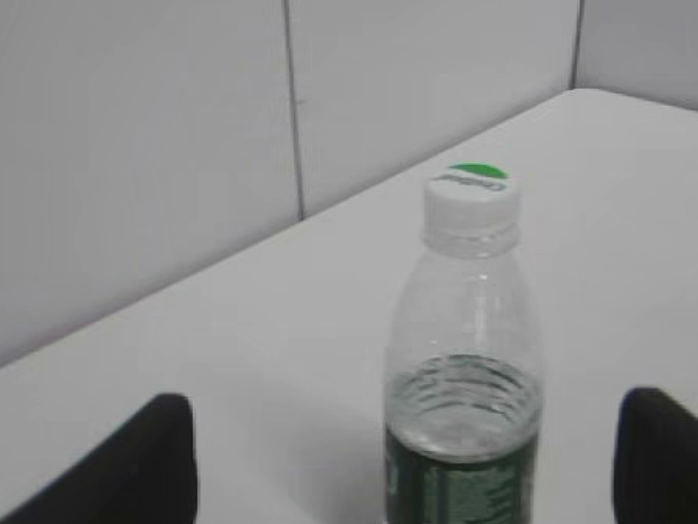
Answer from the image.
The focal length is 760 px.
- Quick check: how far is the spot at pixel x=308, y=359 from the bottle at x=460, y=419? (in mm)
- 193 mm.
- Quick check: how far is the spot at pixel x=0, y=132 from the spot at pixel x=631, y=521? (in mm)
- 400 mm.
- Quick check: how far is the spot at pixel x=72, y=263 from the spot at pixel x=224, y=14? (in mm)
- 183 mm.
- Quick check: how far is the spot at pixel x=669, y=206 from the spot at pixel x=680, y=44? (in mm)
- 239 mm.
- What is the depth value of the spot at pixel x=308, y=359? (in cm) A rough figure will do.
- 45 cm.
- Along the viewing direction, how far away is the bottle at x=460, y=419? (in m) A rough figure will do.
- 0.27 m.
